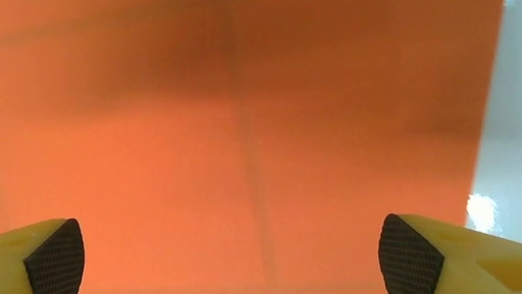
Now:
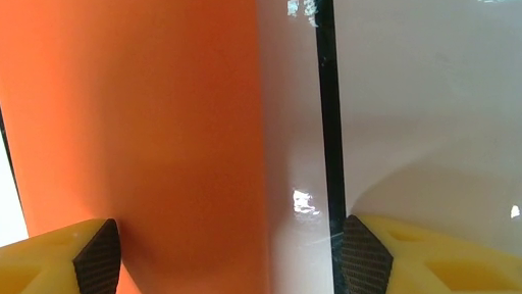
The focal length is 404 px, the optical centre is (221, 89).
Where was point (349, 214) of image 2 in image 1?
on the gripper
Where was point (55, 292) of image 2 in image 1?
on the gripper
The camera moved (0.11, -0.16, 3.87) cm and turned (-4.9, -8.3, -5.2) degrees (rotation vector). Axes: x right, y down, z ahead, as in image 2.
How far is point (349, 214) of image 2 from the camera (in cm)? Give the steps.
In image 1: it moves with the camera, so can't triangulate
Depth ≈ 9.2 cm
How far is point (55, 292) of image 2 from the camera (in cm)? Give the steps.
In image 1: it moves with the camera, so can't triangulate
Depth ≈ 6.2 cm
